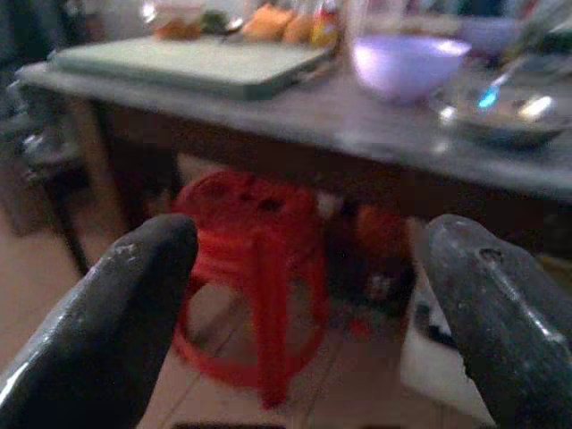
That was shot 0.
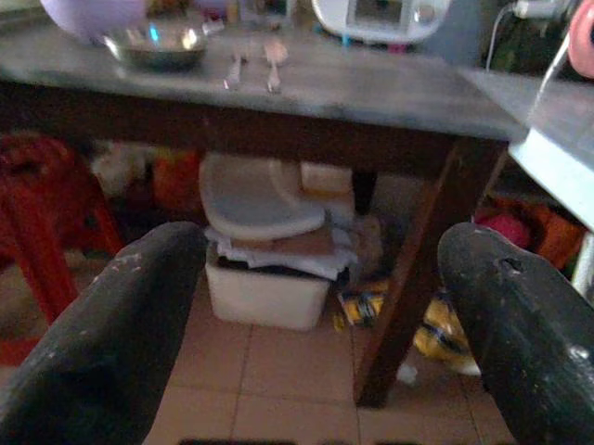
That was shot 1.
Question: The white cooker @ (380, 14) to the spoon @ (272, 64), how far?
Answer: About 33.9 cm

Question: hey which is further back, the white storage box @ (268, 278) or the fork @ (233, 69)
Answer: The white storage box

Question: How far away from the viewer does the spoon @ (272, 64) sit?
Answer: About 51.2 cm

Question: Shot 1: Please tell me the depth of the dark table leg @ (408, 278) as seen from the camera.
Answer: About 60.9 cm

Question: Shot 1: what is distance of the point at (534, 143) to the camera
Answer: About 42.4 cm

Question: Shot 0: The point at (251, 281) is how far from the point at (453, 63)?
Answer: About 44.5 cm

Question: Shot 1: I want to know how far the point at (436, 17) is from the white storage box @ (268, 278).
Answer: About 64.9 cm

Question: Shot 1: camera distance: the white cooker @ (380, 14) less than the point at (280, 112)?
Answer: Nope

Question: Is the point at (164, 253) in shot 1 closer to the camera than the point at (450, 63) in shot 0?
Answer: Yep

